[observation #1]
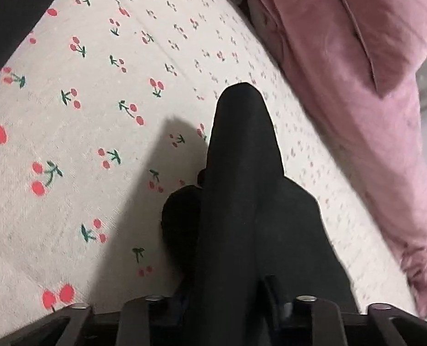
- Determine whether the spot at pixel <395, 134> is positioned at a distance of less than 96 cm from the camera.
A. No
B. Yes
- B.
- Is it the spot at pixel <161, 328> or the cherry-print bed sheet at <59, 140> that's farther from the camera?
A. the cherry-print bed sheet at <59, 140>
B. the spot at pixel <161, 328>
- A.
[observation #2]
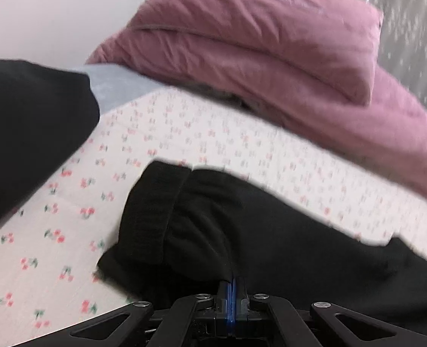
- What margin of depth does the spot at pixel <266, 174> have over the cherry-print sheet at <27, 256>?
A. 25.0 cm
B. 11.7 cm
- A.
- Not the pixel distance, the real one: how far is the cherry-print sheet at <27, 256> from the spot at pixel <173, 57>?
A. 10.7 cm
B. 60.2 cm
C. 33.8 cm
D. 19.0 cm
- B.
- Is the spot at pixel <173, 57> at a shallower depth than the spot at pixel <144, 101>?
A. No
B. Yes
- A.
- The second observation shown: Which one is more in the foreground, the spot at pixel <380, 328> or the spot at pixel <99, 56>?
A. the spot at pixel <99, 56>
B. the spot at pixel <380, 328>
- B.
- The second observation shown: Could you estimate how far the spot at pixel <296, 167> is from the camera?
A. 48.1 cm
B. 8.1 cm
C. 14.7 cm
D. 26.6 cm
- A.
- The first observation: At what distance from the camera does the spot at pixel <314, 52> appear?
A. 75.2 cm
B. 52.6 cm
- B.
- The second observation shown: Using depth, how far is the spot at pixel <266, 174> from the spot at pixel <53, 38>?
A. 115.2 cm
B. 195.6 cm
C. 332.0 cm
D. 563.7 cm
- A.
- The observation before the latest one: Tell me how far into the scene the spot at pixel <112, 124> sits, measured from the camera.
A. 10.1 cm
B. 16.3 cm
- B.
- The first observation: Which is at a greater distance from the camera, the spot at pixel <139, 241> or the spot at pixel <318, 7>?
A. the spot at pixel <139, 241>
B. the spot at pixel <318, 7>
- B.
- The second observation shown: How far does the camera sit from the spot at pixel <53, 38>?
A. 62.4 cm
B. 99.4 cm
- B.
